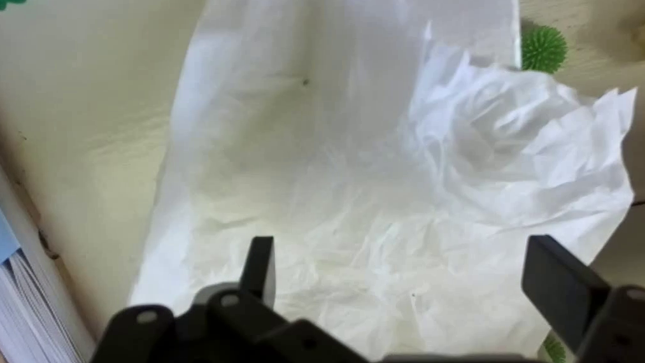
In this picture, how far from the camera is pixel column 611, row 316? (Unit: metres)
0.102 meters

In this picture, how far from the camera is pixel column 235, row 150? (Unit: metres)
0.176 meters

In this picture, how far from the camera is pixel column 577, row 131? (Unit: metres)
0.176 meters

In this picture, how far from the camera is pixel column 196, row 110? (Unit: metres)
0.166 meters

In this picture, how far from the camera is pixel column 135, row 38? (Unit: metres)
0.165 meters

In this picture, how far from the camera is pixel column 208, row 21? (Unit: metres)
0.154 meters

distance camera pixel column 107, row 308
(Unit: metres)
0.222 meters

